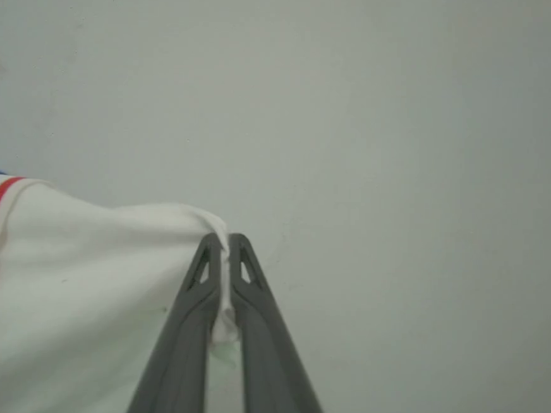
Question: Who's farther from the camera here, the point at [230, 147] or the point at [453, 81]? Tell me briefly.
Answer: Probably the point at [453, 81].

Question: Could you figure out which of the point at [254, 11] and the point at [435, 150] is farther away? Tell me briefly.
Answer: The point at [435, 150] lies farther out.

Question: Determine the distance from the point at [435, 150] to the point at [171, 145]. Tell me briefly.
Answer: Estimated: 25.0 cm.

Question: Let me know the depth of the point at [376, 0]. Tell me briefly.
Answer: 29.9 cm, roughly.

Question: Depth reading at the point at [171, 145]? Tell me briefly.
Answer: Approximately 26.2 cm.

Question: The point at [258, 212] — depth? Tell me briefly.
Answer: Looks like 28.4 cm.

